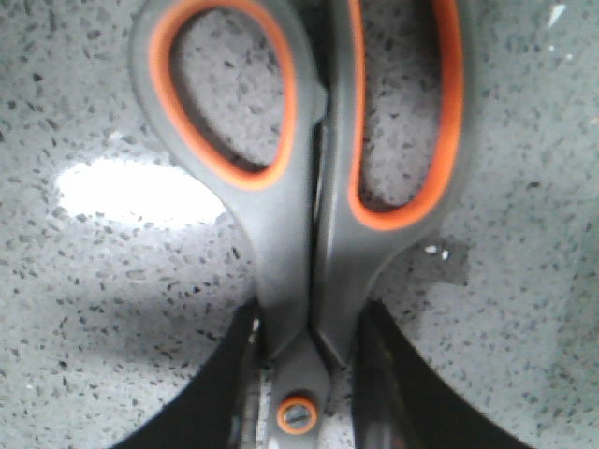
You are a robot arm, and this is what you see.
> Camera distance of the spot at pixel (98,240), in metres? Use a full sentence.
The spot at pixel (98,240) sits 0.119 metres from the camera.
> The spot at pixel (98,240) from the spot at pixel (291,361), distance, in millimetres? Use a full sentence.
A string stretched from the spot at pixel (98,240) to the spot at pixel (291,361) would measure 58 millimetres.
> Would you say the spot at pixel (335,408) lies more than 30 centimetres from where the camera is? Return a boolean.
False
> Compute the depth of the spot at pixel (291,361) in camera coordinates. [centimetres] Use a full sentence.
The spot at pixel (291,361) has a depth from the camera of 11.6 centimetres.
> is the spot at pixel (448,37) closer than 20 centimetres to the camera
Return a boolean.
True
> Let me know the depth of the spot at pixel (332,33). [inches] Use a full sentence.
From where the picture was taken, the spot at pixel (332,33) is about 3.9 inches away.
